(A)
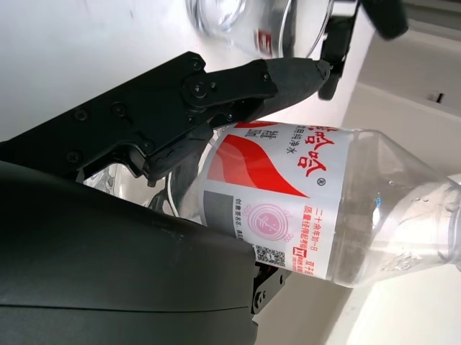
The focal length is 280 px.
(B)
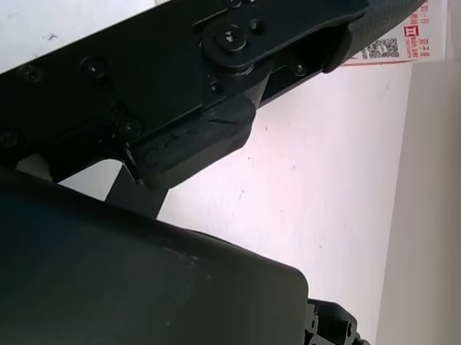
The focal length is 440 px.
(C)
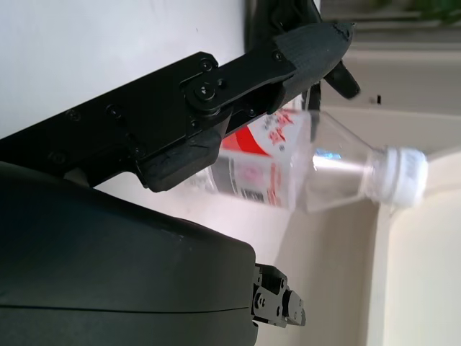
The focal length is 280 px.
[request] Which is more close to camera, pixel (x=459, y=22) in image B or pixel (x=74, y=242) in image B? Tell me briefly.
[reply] The closer one is pixel (x=74, y=242) in image B.
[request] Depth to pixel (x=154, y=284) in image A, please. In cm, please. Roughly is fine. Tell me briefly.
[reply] Estimated at 6 centimetres.
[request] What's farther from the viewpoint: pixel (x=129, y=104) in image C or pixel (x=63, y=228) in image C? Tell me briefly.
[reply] That's pixel (x=129, y=104) in image C.
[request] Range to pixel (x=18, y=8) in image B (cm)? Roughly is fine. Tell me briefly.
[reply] It's 14 centimetres away.
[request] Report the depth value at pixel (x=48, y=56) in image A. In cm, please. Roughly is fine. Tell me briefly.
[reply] The depth is 15 centimetres.
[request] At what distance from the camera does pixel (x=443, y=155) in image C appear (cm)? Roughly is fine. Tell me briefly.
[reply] Around 59 centimetres.
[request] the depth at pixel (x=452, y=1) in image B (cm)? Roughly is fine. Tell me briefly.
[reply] Depth: 14 centimetres.
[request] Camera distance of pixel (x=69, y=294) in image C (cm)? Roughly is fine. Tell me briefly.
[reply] I'd estimate 5 centimetres.
